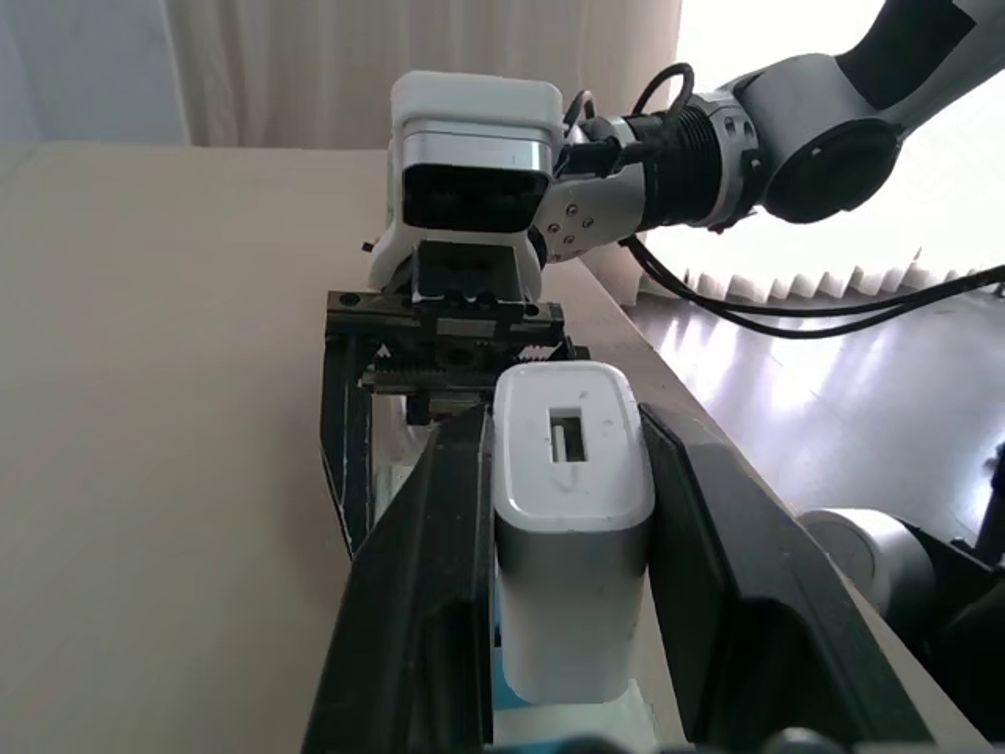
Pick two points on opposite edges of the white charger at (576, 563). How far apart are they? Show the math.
Physical size ≈ 5.8 cm
Edge pixels: (565, 362), (585, 703)
Apparent size = √((585 - 565)² + (703 - 362)²) = 342 px
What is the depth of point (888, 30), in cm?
27.4
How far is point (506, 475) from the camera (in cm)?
8.6
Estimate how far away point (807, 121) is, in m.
0.287
